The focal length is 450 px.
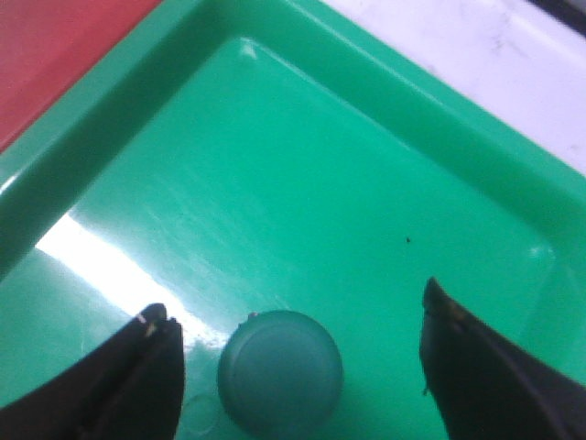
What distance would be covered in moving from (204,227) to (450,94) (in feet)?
0.464

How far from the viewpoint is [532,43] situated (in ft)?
0.956

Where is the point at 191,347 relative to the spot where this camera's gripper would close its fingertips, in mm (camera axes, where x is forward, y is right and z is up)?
(87, -47, -30)

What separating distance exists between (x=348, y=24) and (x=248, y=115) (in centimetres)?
7.0

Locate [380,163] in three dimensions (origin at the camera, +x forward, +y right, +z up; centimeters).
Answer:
(24.7, 4.9, 2.5)

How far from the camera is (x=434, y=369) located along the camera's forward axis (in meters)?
0.107

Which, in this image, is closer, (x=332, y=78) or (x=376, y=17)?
(x=332, y=78)

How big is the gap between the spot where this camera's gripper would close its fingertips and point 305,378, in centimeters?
2.5

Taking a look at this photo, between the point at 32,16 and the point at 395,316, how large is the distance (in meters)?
0.246

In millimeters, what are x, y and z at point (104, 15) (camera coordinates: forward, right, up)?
(248, -101, 106)

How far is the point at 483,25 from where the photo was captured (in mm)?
291

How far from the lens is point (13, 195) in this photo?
0.619ft

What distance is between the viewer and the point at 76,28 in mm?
243

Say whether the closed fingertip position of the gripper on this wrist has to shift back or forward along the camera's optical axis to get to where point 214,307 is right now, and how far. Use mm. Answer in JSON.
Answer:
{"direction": "forward", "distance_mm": 94}

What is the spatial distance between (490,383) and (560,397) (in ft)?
0.041

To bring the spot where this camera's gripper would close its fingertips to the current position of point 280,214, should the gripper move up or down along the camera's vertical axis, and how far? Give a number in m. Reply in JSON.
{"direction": "up", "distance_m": 0.029}

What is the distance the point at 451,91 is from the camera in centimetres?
23.2

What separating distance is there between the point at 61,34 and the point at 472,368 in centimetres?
25.1

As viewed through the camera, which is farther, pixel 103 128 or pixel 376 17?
pixel 376 17

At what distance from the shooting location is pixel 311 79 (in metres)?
0.255

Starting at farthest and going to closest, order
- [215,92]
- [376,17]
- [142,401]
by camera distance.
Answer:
[376,17]
[215,92]
[142,401]

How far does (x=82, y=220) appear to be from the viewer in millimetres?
212

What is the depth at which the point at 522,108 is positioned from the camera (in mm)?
274

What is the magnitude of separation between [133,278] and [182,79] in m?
0.106

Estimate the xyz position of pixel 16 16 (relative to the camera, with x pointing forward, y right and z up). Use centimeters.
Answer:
(24.2, -14.6, 10.3)

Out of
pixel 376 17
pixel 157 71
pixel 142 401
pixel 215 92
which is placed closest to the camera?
pixel 142 401
